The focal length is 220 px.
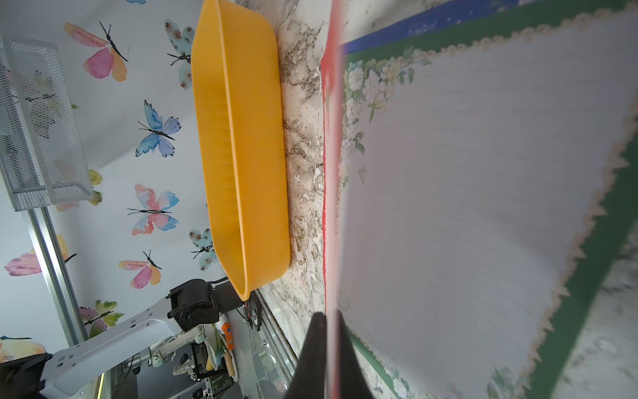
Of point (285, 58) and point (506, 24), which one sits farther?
point (285, 58)

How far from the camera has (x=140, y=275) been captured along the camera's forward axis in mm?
686

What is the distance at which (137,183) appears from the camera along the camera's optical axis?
0.628 meters

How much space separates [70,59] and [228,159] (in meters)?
0.434

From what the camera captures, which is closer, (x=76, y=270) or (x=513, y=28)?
(x=513, y=28)

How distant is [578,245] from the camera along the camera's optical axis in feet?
0.299

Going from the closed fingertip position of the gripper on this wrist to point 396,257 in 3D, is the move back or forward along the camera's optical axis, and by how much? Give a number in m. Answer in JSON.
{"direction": "forward", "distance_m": 0.073}

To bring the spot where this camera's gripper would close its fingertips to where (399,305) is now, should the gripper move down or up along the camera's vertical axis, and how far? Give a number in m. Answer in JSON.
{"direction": "down", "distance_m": 0.026}

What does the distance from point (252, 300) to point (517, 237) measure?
50.1 cm

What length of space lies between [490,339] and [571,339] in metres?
0.034

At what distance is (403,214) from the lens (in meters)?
0.159

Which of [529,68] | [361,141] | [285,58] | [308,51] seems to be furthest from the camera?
[285,58]

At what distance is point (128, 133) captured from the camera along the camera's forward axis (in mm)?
590

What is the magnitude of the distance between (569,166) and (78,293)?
3.153 feet

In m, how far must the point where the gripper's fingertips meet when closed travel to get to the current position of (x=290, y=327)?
0.312

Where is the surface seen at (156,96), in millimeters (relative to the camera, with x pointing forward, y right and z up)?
(599, -442, 254)

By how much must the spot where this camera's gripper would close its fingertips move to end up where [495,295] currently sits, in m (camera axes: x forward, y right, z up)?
(0.022, 0.092, 0.003)

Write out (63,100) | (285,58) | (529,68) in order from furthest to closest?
(63,100), (285,58), (529,68)

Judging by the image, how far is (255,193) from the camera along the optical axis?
0.858 ft

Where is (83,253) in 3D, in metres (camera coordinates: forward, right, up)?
(0.600, -0.640, -0.140)

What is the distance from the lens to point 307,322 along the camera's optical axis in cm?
31.1

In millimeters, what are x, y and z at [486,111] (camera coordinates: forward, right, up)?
(112, 83, 40)

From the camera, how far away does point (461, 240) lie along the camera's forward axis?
129 millimetres

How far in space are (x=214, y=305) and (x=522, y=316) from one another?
20.68 inches

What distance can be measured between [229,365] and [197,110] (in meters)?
0.846

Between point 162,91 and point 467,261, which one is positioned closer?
point 467,261

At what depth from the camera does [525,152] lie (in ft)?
0.332
